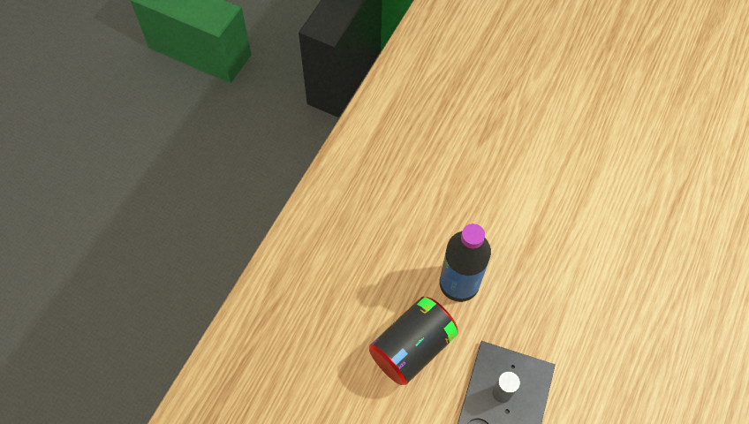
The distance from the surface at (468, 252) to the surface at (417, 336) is 13.5 cm.
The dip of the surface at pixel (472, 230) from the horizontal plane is 0 deg.
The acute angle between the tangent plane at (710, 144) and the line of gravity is 90 deg.
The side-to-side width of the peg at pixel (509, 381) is 2.8 cm.
